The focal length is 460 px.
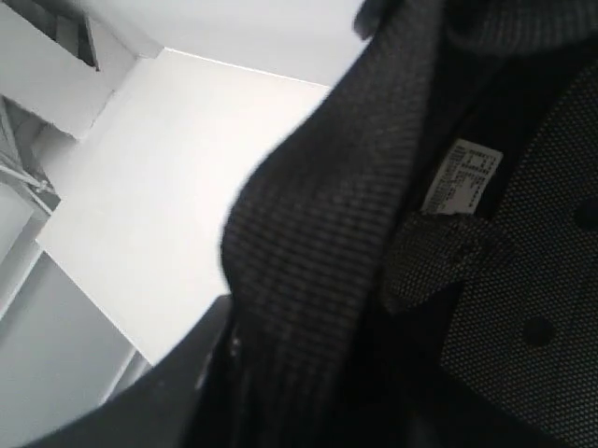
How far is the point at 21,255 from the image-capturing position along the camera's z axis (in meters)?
1.908

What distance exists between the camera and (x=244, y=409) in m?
0.070

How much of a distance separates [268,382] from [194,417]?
1.7 centimetres

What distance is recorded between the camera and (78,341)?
5.834ft

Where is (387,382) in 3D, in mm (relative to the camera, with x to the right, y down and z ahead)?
(14, 27, 72)

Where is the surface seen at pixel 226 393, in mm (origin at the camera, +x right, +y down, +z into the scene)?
(-11, 30, 75)

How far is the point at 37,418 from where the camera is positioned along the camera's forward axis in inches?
69.73

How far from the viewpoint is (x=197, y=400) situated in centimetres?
6.4

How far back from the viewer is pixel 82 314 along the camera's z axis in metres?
1.776

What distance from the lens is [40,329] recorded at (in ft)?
6.052

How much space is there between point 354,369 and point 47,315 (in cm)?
206.8

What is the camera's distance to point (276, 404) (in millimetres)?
71

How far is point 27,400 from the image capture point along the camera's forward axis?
1.795 meters

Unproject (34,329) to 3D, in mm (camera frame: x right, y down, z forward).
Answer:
(-1052, 492, 1857)
